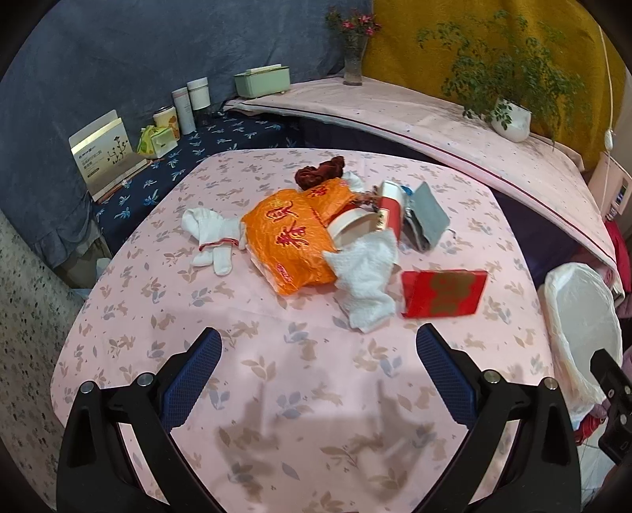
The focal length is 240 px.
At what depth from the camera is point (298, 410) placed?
0.182 m

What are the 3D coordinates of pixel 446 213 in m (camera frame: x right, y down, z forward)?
(0.211, -0.069, 0.351)

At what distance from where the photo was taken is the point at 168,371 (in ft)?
0.235

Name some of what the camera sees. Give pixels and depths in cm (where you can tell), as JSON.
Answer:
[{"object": "green box", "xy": [263, 81], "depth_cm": 71.5}, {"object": "potted plant", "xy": [510, 118]}, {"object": "flower vase", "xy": [352, 67], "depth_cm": 90.0}, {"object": "pink-covered shelf", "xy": [435, 118], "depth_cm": 60.1}, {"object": "red-and-white paper cup", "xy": [385, 215], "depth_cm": 23.9}, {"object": "red envelope", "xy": [442, 292], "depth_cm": 21.9}]

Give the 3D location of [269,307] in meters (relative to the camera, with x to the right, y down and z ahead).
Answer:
(-0.051, 0.055, 0.255)

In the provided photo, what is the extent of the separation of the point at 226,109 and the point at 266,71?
0.243 m

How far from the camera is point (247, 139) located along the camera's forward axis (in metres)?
0.637

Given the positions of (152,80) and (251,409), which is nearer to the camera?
(251,409)

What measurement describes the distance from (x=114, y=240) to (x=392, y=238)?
56.7cm

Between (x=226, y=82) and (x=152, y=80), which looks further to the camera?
(x=226, y=82)

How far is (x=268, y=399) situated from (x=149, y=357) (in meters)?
0.146

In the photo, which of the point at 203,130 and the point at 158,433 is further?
the point at 203,130

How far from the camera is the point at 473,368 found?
0.072m

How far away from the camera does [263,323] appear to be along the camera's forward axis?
242 mm

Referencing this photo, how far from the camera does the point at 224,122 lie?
0.796m

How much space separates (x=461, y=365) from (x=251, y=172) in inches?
18.72

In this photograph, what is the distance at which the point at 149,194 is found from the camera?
477mm

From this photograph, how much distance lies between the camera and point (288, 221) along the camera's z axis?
0.267 meters
